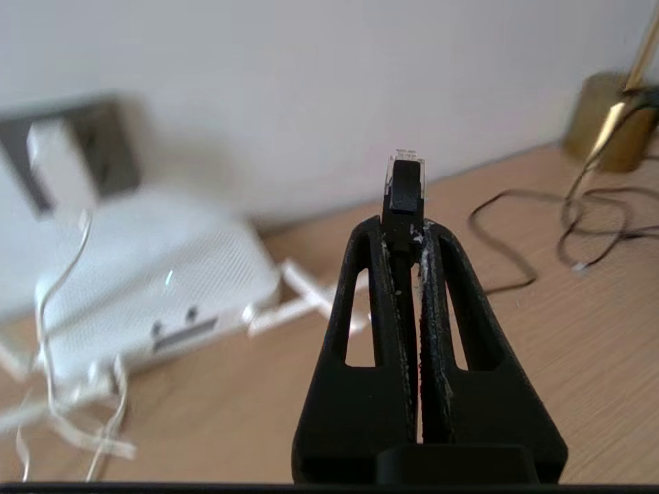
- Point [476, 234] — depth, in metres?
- 0.572 m
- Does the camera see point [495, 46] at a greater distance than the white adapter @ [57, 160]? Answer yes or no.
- yes
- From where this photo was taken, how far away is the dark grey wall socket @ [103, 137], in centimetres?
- 40.2 cm
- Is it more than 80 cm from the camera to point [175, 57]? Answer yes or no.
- no
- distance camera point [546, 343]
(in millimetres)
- 439 mm
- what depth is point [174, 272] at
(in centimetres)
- 48.1 cm
